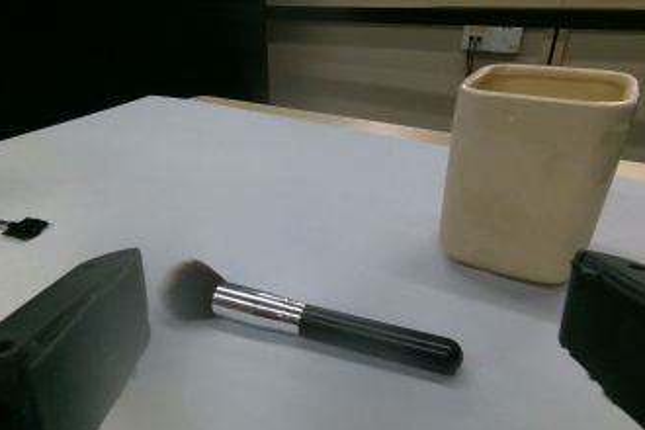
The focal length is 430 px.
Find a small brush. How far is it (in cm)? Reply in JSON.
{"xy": [200, 298], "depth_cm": 23.0}
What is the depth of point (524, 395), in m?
0.188
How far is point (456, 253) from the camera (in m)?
0.267
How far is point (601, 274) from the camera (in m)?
0.071
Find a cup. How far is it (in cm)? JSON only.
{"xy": [544, 118], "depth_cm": 20.1}
